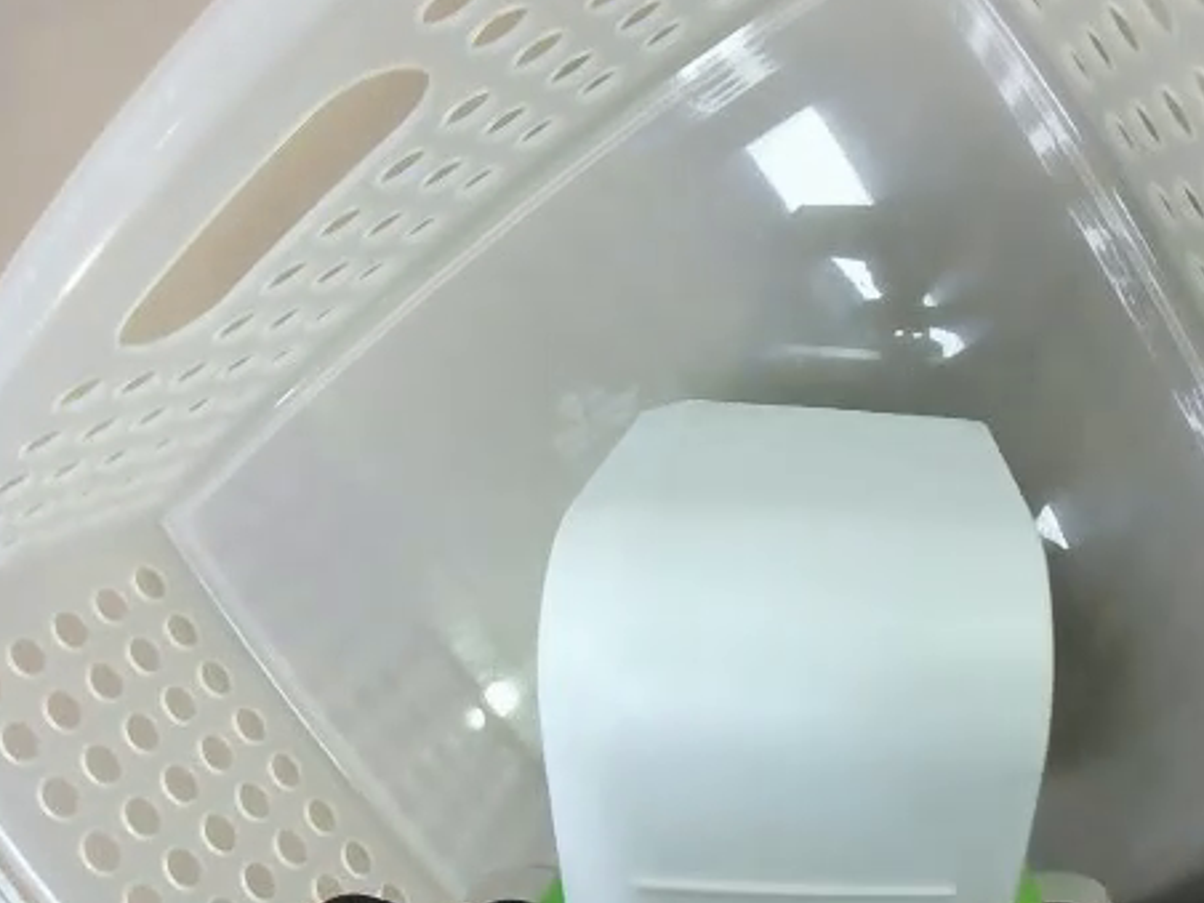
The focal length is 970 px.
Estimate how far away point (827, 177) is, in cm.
14.2
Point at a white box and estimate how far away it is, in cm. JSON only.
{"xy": [797, 659], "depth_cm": 7.7}
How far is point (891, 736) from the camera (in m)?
0.076
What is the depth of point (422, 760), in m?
0.196
